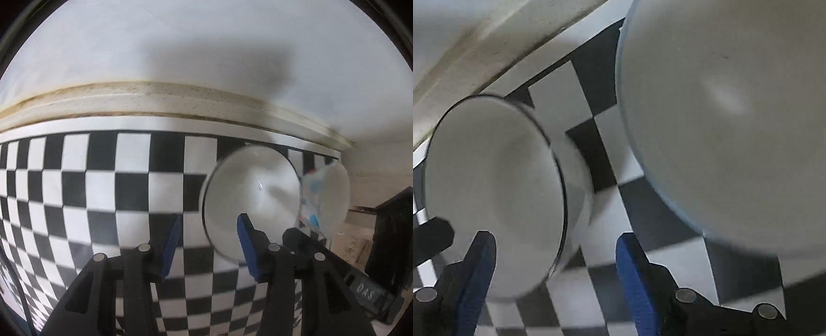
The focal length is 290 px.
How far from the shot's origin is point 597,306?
0.555ft

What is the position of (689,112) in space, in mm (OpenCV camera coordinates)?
(35, -27, 139)

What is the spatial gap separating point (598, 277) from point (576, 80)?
11.9 centimetres

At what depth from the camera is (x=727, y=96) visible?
0.14 meters

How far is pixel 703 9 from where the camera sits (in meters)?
0.13

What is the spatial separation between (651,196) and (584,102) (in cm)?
6.5

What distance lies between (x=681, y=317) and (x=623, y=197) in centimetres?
9.2

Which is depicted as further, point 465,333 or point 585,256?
point 585,256

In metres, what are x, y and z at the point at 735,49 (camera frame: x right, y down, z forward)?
(0.062, -0.058, 0.131)

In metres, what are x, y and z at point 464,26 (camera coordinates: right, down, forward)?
(-0.083, -0.081, 0.131)

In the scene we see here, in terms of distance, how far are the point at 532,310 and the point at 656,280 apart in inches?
5.66

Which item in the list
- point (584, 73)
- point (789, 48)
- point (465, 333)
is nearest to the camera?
point (465, 333)

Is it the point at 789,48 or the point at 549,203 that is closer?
the point at 789,48

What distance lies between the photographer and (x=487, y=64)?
0.571ft

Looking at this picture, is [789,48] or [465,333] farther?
[789,48]

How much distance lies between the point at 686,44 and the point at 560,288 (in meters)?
0.16

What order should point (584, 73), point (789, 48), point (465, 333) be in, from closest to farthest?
point (465, 333), point (789, 48), point (584, 73)

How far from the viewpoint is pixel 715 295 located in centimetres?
14.3

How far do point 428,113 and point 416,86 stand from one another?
0.143ft

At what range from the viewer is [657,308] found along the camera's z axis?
0.07 m

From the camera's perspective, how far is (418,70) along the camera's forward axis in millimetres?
147

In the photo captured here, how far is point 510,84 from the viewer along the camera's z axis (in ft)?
0.60

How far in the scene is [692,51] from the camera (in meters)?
0.14
